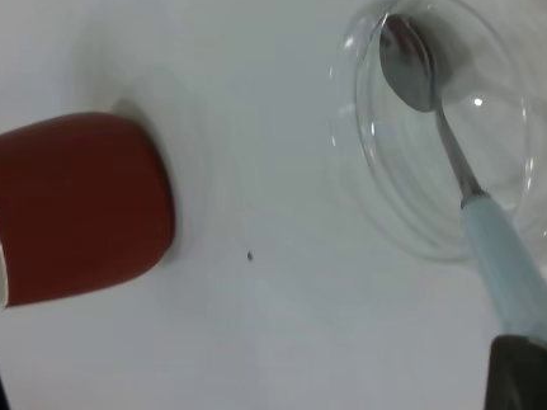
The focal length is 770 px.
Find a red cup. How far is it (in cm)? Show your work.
Position in the image: (74, 202)
Opposite edges: (43, 120), (90, 291)
Apparent size = sqrt((90 - 43)^2 + (291 - 120)^2) = 177 px
Physical size ≈ 8.7 cm
Distance from the camera = focal length * physical size / apparent size = 770 * 8.7 / 177 = 37.8 cm
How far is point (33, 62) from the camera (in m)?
0.52
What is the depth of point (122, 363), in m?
0.52
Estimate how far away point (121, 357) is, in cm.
51.5
